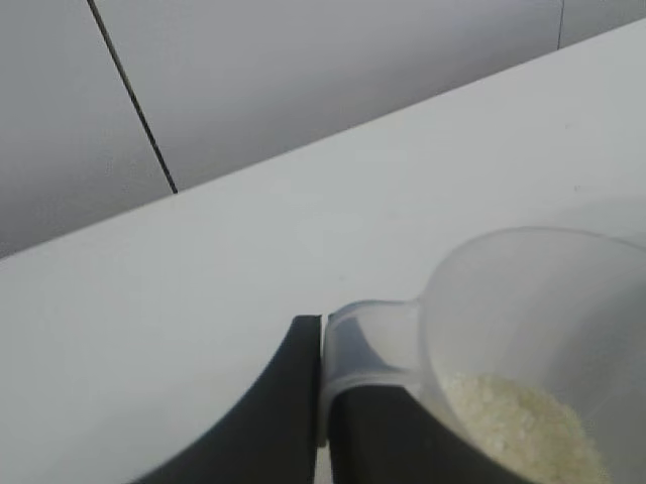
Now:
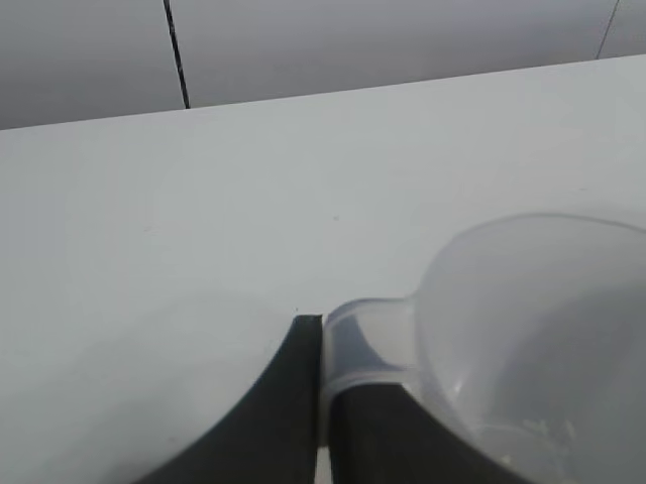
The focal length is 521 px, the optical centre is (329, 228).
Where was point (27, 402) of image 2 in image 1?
out of view
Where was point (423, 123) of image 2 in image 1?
[399, 181]
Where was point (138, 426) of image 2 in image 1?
out of view
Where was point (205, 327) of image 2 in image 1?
hidden
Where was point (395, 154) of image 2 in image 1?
[380, 219]
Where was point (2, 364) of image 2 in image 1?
out of view
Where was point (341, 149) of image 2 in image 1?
[328, 227]
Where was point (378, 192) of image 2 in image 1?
[372, 261]
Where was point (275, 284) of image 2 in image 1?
hidden
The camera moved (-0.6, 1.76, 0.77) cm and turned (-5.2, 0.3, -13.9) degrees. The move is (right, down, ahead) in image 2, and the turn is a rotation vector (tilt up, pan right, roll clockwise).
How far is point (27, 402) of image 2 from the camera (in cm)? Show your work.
In image 1: out of view, so can't triangulate
Depth by eye ≈ 20.0 cm
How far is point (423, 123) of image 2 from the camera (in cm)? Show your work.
In image 1: (399, 181)
Lens distortion: small
Without the rotation = (399, 181) rotated by (5.2, -0.3, 13.9) degrees = (412, 151)
Shift in y = 151 − 123 = 28 px
Pixels from centre = 151 − 228 = -77 px
Depth = (focal length × move down − pixels from centre × move ahead) / shift = (521 × 1.76 − (-77) × 0.77) / 28 = (916.96 − (-59.29)) / 28 = 976.25 / 28 = 34.9 cm
